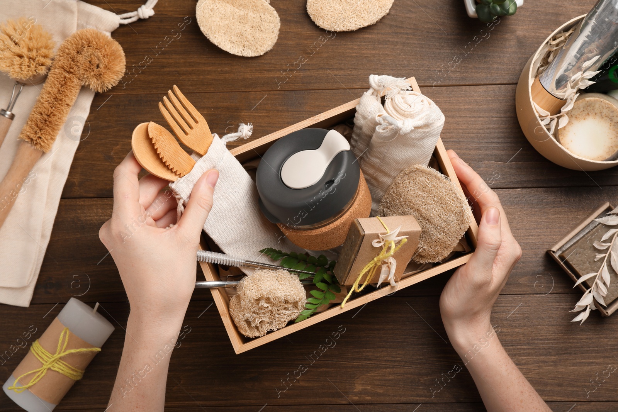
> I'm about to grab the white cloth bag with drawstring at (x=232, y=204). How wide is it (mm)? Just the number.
81
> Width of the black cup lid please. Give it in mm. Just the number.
90
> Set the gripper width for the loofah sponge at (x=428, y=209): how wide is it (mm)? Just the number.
87
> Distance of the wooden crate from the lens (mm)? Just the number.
418
